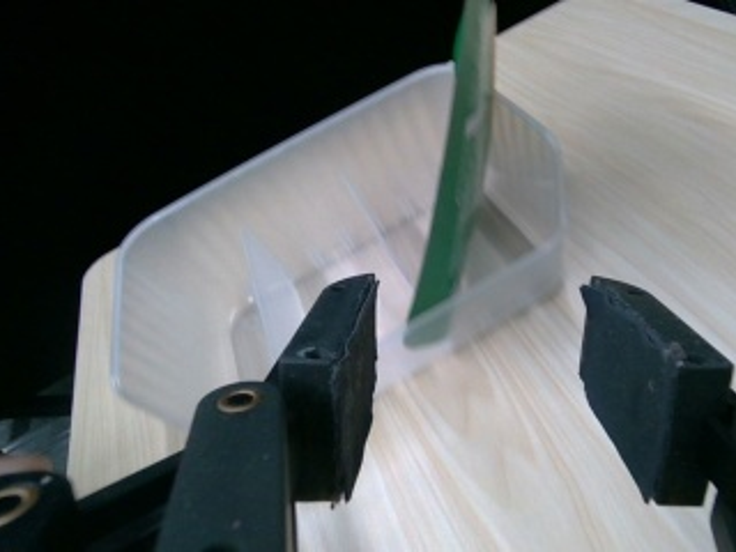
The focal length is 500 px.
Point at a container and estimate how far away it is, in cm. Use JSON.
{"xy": [311, 217], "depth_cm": 34.6}
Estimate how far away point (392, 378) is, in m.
0.280
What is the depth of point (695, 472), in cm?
7.4
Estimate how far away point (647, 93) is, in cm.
38.6
